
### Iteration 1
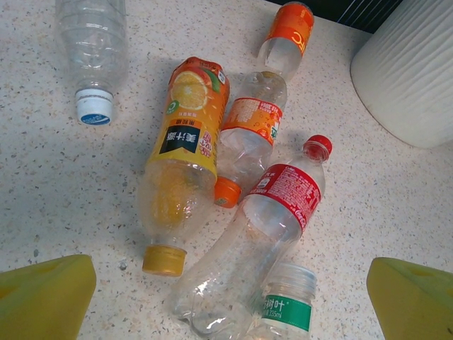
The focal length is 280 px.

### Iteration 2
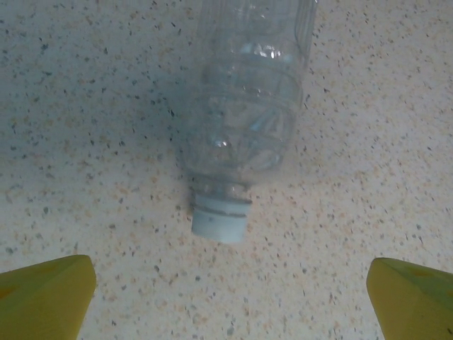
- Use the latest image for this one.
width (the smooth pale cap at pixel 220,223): 0.029 meters
